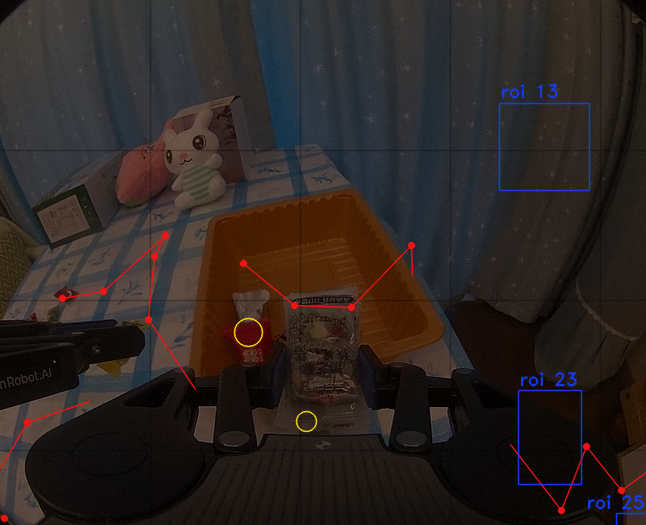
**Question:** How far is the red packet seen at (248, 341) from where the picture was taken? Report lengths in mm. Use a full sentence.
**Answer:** The red packet seen at (248, 341) has a depth from the camera of 281 millimeters.

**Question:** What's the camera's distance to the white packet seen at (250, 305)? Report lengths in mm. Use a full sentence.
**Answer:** From the lens, the white packet seen at (250, 305) is about 331 millimeters away.

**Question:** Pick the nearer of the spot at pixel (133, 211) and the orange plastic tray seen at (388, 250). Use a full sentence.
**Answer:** Of the spot at pixel (133, 211) and the orange plastic tray seen at (388, 250), the lower depth value goes to the orange plastic tray seen at (388, 250).

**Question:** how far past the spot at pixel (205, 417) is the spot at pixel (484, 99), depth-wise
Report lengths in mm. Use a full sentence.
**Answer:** The spot at pixel (484, 99) is farther from the camera than the spot at pixel (205, 417) by 398 millimeters.

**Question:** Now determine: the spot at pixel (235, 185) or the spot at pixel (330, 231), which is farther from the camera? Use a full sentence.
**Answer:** Of the spot at pixel (235, 185) and the spot at pixel (330, 231), the one with the larger depth is the spot at pixel (235, 185).

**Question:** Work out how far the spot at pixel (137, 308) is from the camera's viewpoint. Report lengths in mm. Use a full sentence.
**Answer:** The distance from the camera to the spot at pixel (137, 308) is 380 millimeters.

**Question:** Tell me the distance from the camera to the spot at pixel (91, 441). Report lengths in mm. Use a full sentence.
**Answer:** The spot at pixel (91, 441) has a depth from the camera of 45 millimeters.

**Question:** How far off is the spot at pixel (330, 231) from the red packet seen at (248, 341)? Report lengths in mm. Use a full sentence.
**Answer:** The Euclidean distance from the red packet seen at (248, 341) to the spot at pixel (330, 231) measures 221 millimeters.

